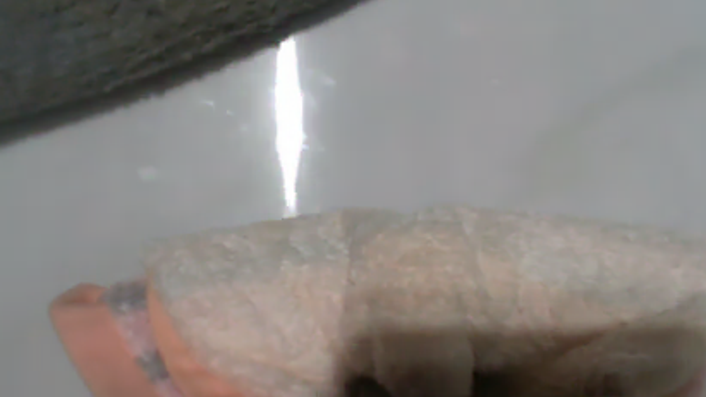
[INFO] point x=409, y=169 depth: 243 millimetres
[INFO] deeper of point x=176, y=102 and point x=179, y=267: point x=176, y=102
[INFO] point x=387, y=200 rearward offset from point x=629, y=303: 86 millimetres
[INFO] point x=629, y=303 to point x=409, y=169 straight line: 98 millimetres
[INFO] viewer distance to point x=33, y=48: 209 millimetres
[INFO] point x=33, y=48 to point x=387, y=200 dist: 112 millimetres
